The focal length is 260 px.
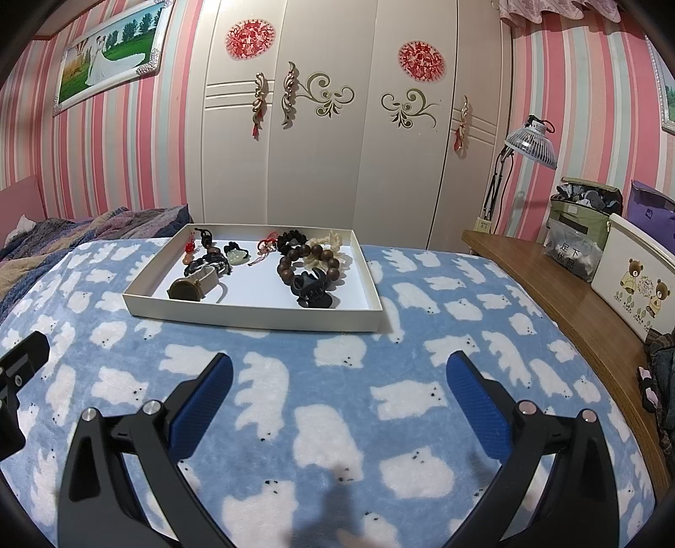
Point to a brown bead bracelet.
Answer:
(287, 261)

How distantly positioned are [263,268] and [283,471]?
30.3cm

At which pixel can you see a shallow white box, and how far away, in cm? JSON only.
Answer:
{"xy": [249, 315], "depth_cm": 27.5}

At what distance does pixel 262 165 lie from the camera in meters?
1.021

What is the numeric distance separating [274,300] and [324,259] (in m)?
0.108

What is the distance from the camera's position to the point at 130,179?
1402 mm

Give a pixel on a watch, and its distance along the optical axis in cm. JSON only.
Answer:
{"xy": [195, 286], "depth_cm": 28.1}

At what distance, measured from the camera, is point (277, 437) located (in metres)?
0.181

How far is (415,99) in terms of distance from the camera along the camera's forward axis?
3.045 feet

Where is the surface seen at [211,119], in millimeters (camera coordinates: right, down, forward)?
(-547, -685, 873)

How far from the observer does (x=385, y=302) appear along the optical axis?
1.179 feet

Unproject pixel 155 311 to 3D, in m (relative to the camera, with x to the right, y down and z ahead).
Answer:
(-0.225, 0.042, 0.261)

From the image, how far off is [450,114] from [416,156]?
290mm

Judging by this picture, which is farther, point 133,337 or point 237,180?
point 237,180

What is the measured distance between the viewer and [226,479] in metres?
0.138

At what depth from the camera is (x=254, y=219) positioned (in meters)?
1.143

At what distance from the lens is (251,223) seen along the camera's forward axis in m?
1.150

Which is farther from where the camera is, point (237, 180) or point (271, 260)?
point (237, 180)

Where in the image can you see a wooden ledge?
(570,303)

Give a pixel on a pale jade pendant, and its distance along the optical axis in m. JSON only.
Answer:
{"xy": [236, 256], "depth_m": 0.405}

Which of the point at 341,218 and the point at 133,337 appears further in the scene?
the point at 341,218

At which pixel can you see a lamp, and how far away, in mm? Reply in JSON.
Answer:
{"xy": [530, 143], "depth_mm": 538}

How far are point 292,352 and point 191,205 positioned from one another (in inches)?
43.53
